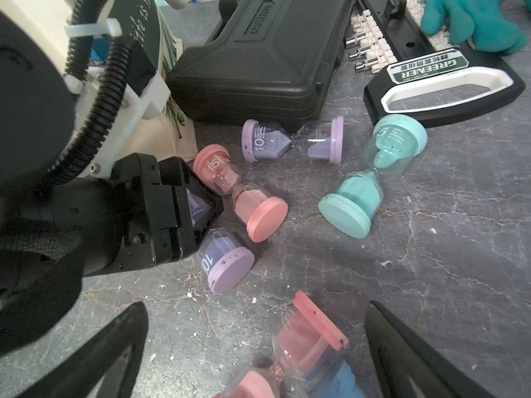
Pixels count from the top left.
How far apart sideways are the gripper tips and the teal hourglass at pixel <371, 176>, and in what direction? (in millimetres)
Right 93mm.
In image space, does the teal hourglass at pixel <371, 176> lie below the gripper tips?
No.
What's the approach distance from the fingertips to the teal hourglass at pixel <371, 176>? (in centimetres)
10.9cm.
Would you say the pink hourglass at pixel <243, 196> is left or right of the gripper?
Left.
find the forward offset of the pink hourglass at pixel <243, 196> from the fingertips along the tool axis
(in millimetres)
128mm.
